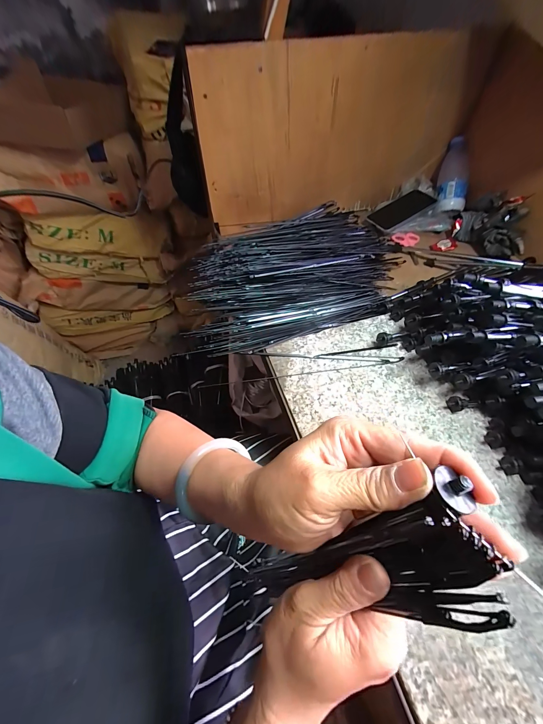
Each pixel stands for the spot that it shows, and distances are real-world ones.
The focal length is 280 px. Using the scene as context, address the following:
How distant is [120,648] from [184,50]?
0.666 metres

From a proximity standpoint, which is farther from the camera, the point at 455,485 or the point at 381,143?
the point at 381,143

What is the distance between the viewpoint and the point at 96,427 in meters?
0.253

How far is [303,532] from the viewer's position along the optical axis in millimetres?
136

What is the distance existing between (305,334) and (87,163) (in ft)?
2.844

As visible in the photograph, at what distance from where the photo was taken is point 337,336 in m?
0.444

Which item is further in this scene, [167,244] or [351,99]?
[167,244]

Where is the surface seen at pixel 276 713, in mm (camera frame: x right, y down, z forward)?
(3, 197, 155)

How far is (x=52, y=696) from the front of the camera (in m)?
0.150

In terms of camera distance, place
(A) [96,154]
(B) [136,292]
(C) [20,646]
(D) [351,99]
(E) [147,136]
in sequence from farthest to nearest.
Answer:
(B) [136,292], (E) [147,136], (A) [96,154], (D) [351,99], (C) [20,646]

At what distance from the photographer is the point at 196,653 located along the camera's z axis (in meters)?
0.288

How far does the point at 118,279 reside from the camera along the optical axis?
3.754ft

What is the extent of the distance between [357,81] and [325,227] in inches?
9.39

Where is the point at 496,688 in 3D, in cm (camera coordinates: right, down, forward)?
(18.1, 26.3, 22.4)

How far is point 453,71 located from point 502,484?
713 mm

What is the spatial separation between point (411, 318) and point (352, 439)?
32.5cm

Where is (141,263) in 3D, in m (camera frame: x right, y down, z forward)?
(-0.509, -0.387, 1.090)

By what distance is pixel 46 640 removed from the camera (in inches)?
6.13

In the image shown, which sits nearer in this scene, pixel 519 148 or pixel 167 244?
pixel 519 148

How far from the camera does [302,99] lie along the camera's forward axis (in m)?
0.467

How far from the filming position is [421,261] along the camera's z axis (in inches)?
23.47

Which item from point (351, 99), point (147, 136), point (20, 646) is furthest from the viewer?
point (147, 136)

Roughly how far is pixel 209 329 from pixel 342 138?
509 mm
